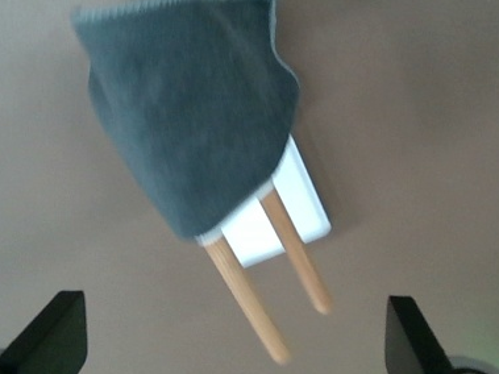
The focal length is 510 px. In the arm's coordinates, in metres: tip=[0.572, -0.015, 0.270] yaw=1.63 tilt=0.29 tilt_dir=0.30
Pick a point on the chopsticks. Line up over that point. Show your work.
Chopsticks: at (245, 299)
Where the gripper would land: (231, 141)
Gap right in the picture ≈ 0.003 m
Gap up in the picture ≈ -0.110 m
Picture right, in the arm's axes = (cos(yaw), sin(yaw)) = (cos(1.63), sin(1.63)) = (-0.059, 0.998)
Picture up, in the arm's axes = (-sin(yaw), cos(yaw)) = (-0.998, -0.059)
Move = gap right · picture right + gap up · picture up = 0.003 · (-0.059, 0.998) + (-0.110) · (-0.998, -0.059) = (0.110, 0.009) m
New position = tip + move = (0.572, -0.015) + (0.110, 0.009) = (0.682, -0.006) m
Length of the move = √(0.110² + 0.009²) = 0.110 m
Already lined up (within 0.02 m)? 0.110 ≥ 0.02, so no
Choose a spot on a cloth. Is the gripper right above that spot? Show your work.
Cloth: at (188, 105)
Where the gripper would land: (231, 141)
Gap right in the picture ≈ -0.023 m
Gap up in the picture ≈ 0.027 m
Picture right, in the arm's axes = (cos(yaw), sin(yaw)) = (cos(1.63), sin(1.63)) = (-0.059, 0.998)
Picture up, in the arm's axes = (-sin(yaw), cos(yaw)) = (-0.998, -0.059)
Move = gap right · picture right + gap up · picture up = -0.023 · (-0.059, 0.998) + 0.027 · (-0.998, -0.059) = (-0.026, -0.025) m
New position = tip + move = (0.572, -0.015) + (-0.026, -0.025) = (0.546, -0.040) m
Length of the move = √((-0.026)² + (-0.025)²) = 0.036 m
Lined up (within 0.02 m)? 0.036 ≥ 0.02, so no
